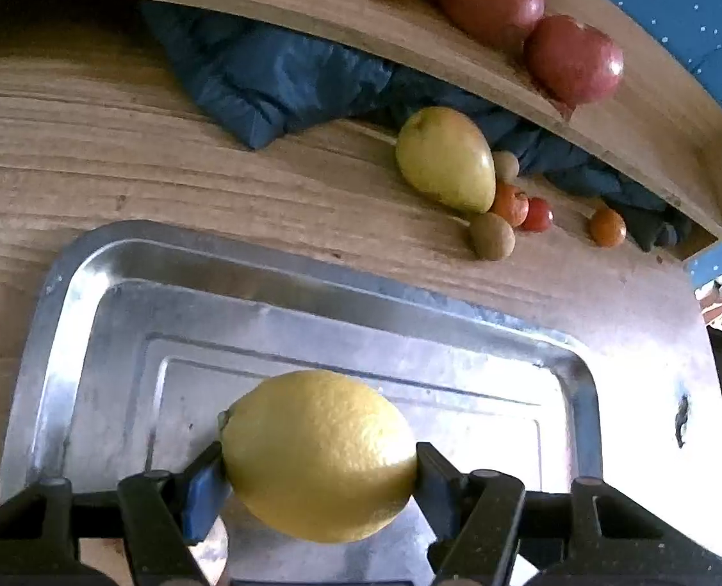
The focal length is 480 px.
Estimate the camera's range to the crumpled jacket at (278,80). Round it. 23 centimeters
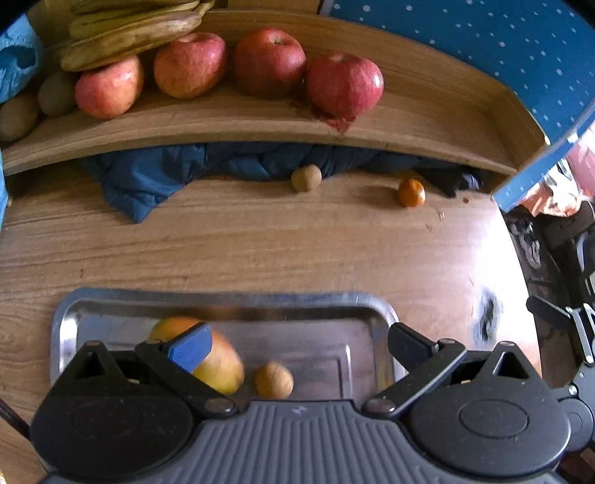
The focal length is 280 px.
Estimate the camera's range to the spot at pixel (238,46). Round it. 18 centimeters
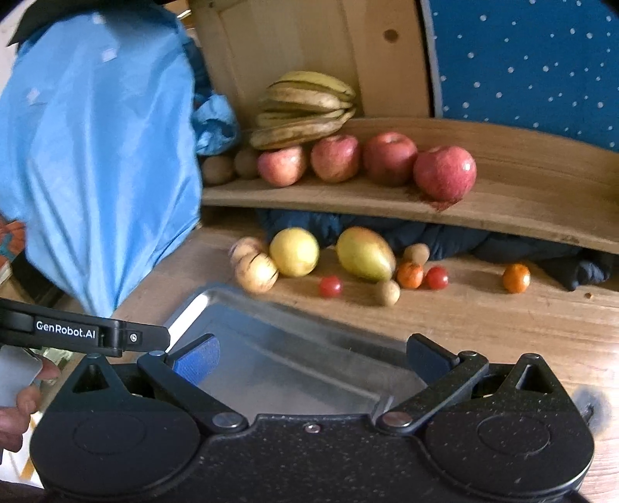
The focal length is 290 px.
Estimate the camera's range to the wooden table at (503,321). Round it. 24 centimeters
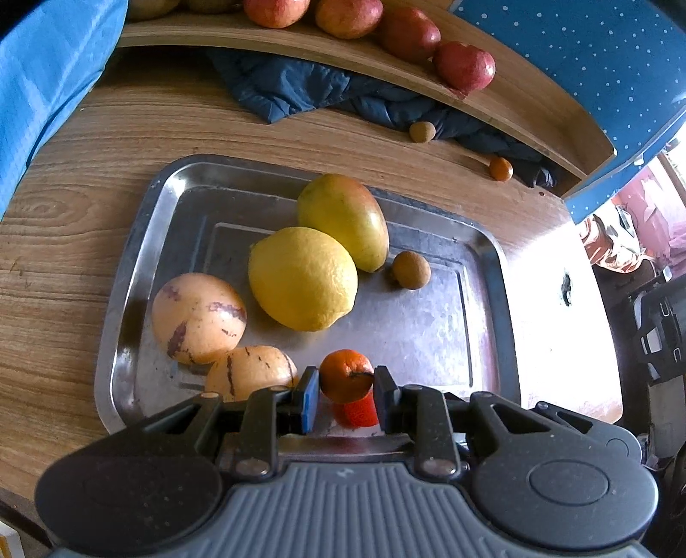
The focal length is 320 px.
Estimate the camera's range to the small orange citrus at (345,374). Round it. 14 centimeters
